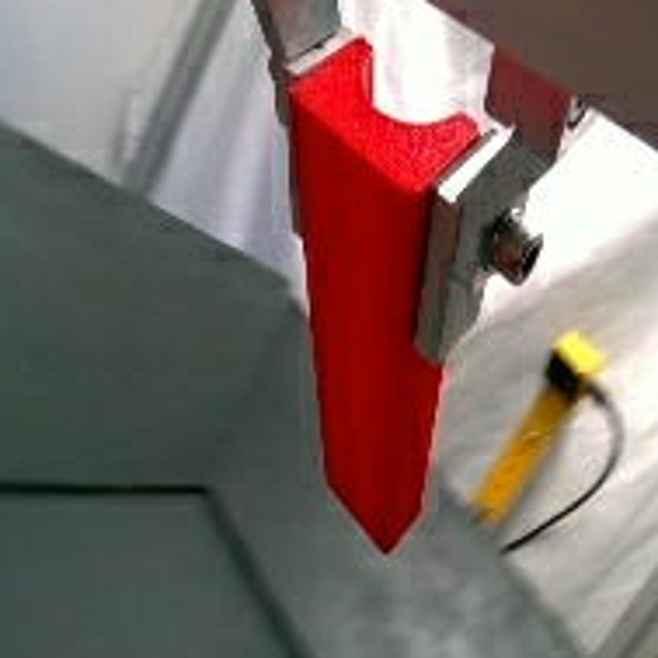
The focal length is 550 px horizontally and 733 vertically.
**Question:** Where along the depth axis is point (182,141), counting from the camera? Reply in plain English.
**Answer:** Maybe 1005mm.

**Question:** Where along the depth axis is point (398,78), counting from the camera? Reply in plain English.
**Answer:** Maybe 805mm.

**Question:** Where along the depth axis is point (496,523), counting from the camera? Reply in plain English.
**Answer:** Maybe 600mm.

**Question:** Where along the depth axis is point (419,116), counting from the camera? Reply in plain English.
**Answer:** Maybe 779mm.

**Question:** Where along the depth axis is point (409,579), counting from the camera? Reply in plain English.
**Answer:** Maybe 517mm.

